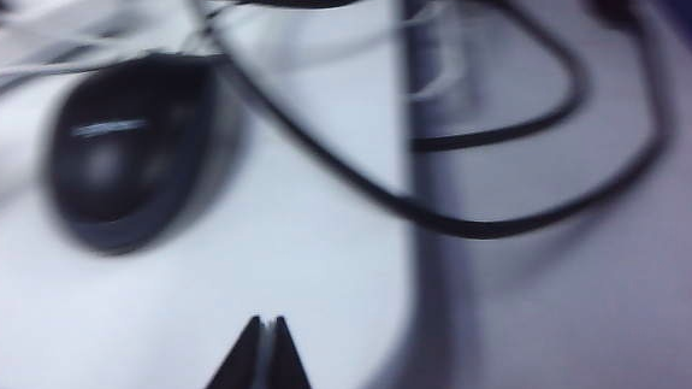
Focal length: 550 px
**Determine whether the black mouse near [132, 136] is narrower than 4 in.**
Yes.

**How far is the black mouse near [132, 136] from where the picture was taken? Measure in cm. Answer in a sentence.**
The black mouse near [132, 136] sits 18.9 cm from the camera.

